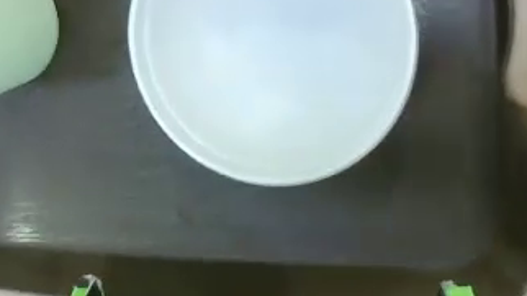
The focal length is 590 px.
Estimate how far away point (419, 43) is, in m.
0.262
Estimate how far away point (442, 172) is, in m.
0.276
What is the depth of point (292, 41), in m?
0.265
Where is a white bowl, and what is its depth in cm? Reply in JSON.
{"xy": [275, 40], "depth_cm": 26.6}
